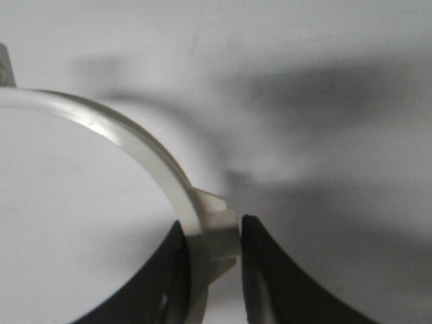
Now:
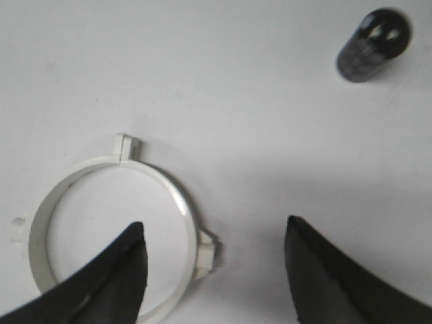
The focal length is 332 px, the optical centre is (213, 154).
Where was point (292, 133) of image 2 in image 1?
[91, 34]
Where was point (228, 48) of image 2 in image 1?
out of view
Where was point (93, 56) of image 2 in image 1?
out of view
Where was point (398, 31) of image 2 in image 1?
out of view
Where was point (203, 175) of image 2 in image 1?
out of view
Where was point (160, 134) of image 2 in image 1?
out of view
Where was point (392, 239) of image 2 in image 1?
[273, 154]
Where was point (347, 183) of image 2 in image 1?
[191, 89]
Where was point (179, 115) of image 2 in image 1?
out of view
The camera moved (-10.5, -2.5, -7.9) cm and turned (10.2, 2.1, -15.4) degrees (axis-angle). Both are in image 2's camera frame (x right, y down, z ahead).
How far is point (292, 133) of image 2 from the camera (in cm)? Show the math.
Match in image 1: (91, 34)
Lens distortion: small
With the camera's turn undone = (91, 34) rotated by (-10.2, -2.1, 15.4) degrees = (111, 68)
Shift in x = 111 - 292 = -181 px
Pixels from centre = 111 - 213 = -102 px
Depth = (focal length × move right - pixels from centre × move ahead) / shift = (332 × (-10.5) - (-102) × (-7.9)) / (-181) = (-3486 - 805.8) / (-181) = -4291.8 / (-181) = 23.7 cm
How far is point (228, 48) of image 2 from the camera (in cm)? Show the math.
Match in image 1: out of view, so can't triangulate
Depth by eye ≈ 24.6 cm
